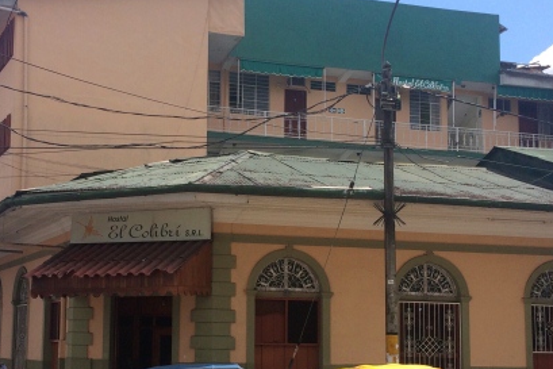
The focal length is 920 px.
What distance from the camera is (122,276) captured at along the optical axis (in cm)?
1599

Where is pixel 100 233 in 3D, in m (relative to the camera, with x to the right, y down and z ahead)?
(-3.38, 0.93, 17.51)

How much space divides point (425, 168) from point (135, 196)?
8.03 m

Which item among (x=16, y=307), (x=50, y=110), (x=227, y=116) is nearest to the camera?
(x=16, y=307)

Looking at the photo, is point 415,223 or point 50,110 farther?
point 50,110

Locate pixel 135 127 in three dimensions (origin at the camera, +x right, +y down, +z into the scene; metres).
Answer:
(-4.25, -1.72, 27.71)

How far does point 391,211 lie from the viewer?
1565 centimetres

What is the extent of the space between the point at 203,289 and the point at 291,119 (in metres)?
17.5

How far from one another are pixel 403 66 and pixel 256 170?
18.4 meters

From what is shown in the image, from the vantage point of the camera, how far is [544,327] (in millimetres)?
18942

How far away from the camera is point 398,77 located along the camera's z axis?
34309 millimetres

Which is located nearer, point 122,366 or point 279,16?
point 122,366

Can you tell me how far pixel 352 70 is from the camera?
112 feet

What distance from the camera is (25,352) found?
804 inches

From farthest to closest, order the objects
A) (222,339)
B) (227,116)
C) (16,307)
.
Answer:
(227,116), (16,307), (222,339)

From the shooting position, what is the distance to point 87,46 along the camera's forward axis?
2752 cm

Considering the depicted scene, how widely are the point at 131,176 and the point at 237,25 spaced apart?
12.0 m

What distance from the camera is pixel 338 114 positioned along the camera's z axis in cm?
3415

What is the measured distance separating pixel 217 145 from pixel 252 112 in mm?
3473

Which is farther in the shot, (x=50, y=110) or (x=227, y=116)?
(x=227, y=116)

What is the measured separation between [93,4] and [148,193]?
1301 cm

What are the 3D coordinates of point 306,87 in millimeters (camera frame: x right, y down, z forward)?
(1096, -3603, 34276)

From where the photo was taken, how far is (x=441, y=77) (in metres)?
35.6
